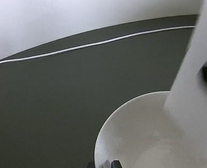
Operator: Which is further off, the dark table located at (21, 119) or pixel (65, 165)?
Robot: the dark table located at (21, 119)
Operator: farther from camera: pixel (112, 128) than pixel (133, 25)? Return a boolean.
Robot: false
Operator: Determine whether pixel (53, 132) is positioned farther from the camera than pixel (138, 119). Return a boolean.
Robot: true
Operator: How much distance separates the camera from pixel (53, 163)? Round it.
Robot: ~0.24 metres
Operator: is the camera less than 0.6 metres away from pixel (114, 104)
Return a boolean.
Robot: true
